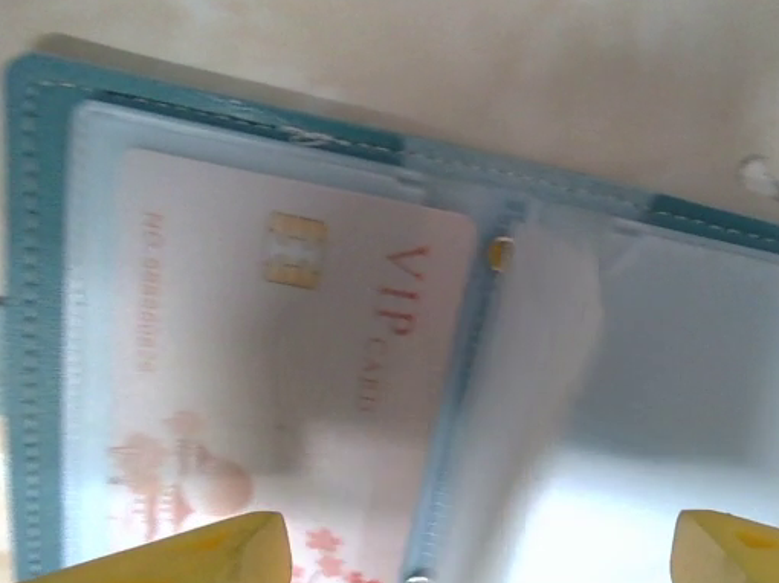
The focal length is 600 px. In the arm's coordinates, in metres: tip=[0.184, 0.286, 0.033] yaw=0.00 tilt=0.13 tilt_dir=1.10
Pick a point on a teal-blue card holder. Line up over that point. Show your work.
Teal-blue card holder: pixel (32, 324)
Where the gripper would land: (473, 467)
Gap right in the image ≈ -0.072 m
Gap up in the image ≈ 0.030 m
Image right, in the arm's axes = (cos(yaw), sin(yaw)) = (cos(0.00), sin(0.00)) = (1.000, 0.000)
Image up, in the arm's axes = (-sin(yaw), cos(yaw)) = (0.000, 1.000)
Move = gap right × image right + gap up × image up = -0.072 × (1.000, 0.000) + 0.030 × (0.000, 1.000) = (-0.072, 0.030) m
Goal = tip + move = (0.184, 0.286) + (-0.072, 0.030) = (0.112, 0.316) m
Distance to move = √((-0.072)² + 0.030²) = 0.078 m
Already lined up (within 0.02 m)? 0.078 ≥ 0.02, so no
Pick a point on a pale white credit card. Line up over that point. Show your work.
Pale white credit card: pixel (280, 383)
Where the gripper would land: (473, 467)
Gap right in the image ≈ -0.033 m
Gap up in the image ≈ 0.019 m
Image right, in the arm's axes = (cos(yaw), sin(yaw)) = (cos(0.00), sin(0.00)) = (1.000, 0.000)
Image up, in the arm's axes = (-sin(yaw), cos(yaw)) = (0.000, 1.000)
Move = gap right × image right + gap up × image up = -0.033 × (1.000, 0.000) + 0.019 × (0.000, 1.000) = (-0.033, 0.019) m
Goal = tip + move = (0.184, 0.286) + (-0.033, 0.019) = (0.151, 0.305) m
Distance to move = √((-0.033)² + 0.019²) = 0.038 m
Already lined up (within 0.02 m)? 0.038 ≥ 0.02, so no
